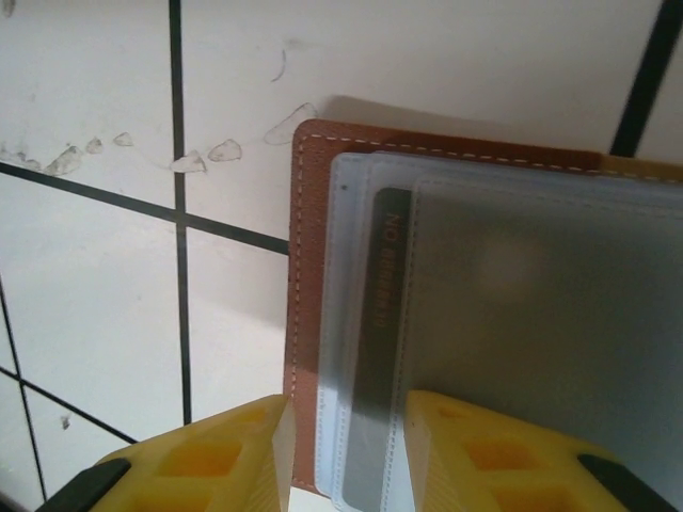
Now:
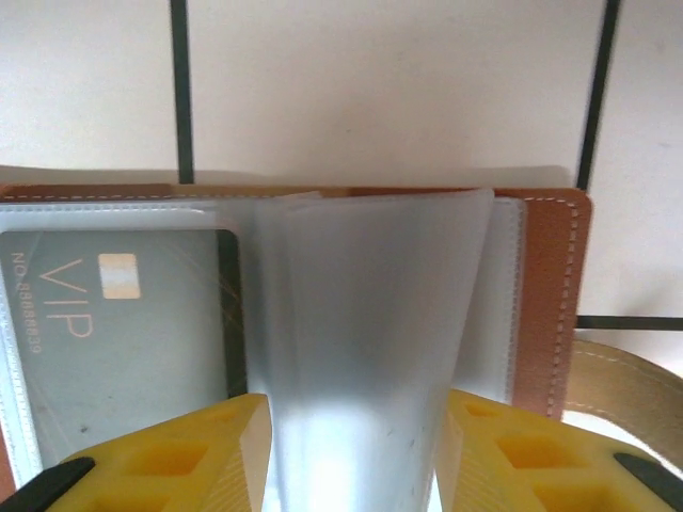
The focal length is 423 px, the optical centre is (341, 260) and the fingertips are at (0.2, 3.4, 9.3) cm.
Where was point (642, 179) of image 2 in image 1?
out of view
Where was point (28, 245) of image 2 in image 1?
[405, 207]
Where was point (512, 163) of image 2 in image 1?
out of view
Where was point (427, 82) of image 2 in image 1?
out of view
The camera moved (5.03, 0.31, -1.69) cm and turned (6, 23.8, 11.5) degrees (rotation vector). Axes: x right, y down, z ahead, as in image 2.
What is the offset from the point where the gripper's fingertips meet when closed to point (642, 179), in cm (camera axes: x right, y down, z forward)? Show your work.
Match in image 1: out of view, so can't triangulate
Estimated depth ≈ 10.7 cm
Right of the camera = (x − centre x) × depth / focal length = (642 − 341) × 10.7 / 423 = 7.6 cm
Down from the camera = (y − centre y) × depth / focal length = (179 − 260) × 10.7 / 423 = -2.0 cm
Offset = (right, down, depth) − fingertips = (7.6, -2.0, 10.7) − (0.2, 3.4, 9.3) = (7.4, -5.4, 1.4) cm
Would closing now pinch that exact spot? no
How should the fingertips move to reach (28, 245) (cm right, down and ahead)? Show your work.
Match in image 1: (405, 207)
Lens distortion: small
With the camera's turn undone = (405, 207) rotated by (-6, -23.8, -11.5) degrees = (220, 257)
Parallax in x = 220 − 28 = 192 px
Pixels from centre = 220 − 341 = -121 px
Depth = (focal length × move right − pixels from centre × move ahead) / parallax = (423 × 5.03 − (-121) × (-1.69)) / 192 = (2127.69 − 204.49) / 192 = 1923.2 / 192 = 10.0 cm
Right of the camera = (x − centre x) × depth / focal length = (28 − 341) × 10.0 / 423 = -7.4 cm
Down from the camera = (y − centre y) × depth / focal length = (245 − 260) × 10.0 / 423 = -0.4 cm
Offset = (right, down, depth) − fingertips = (-7.4, -0.4, 10.0) − (0.2, 3.4, 9.3) = (-7.6, -3.8, 0.7) cm
Would closing now pinch that exact spot? no
